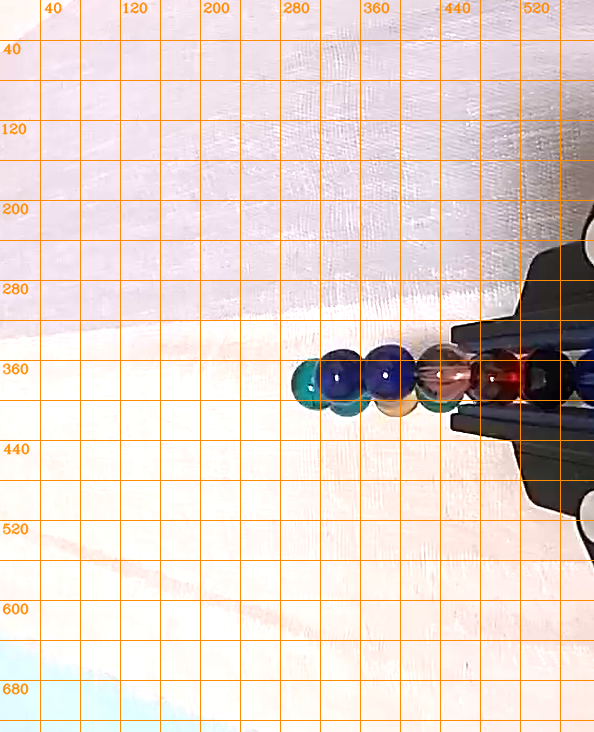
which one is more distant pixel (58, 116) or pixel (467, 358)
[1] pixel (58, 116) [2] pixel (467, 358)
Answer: 1
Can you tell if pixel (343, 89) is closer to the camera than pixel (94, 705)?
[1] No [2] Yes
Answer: 2
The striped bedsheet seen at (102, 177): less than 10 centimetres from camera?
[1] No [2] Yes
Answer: 1
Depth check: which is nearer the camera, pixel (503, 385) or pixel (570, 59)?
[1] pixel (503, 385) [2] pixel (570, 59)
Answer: 1
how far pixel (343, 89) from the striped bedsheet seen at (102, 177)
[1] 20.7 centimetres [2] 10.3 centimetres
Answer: 2
